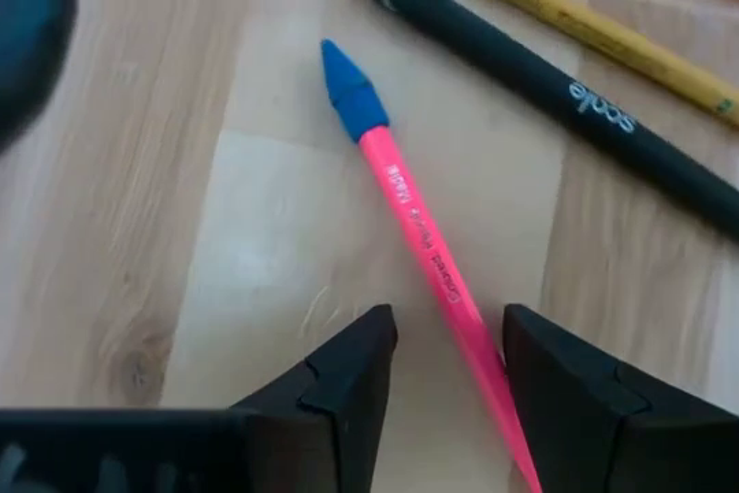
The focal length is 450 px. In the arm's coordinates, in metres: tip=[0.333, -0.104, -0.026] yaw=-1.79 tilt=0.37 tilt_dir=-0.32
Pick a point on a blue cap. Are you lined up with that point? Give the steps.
Blue cap: at (356, 99)
Going straight down, the gripper lands at: (449, 328)
Error right in the picture: about -0.021 m
Error up in the picture: about 0.050 m
Picture right, in the arm's axes = (cos(yaw), sin(yaw)) = (cos(-1.79), sin(-1.79)) = (-0.217, -0.976)
Picture up, in the arm's axes = (-sin(yaw), cos(yaw)) = (0.976, -0.217)
Move = error right * picture right + error up * picture up = -0.021 * (-0.217, -0.976) + 0.050 * (0.976, -0.217) = (0.053, 0.010) m
New position = tip + move = (0.333, -0.104) + (0.053, 0.010) = (0.386, -0.094) m
Length of the move = sqrt(0.053^2 + 0.010^2) = 0.054 m
Lined up (within 0.02 m)? 0.054 >= 0.02, so no
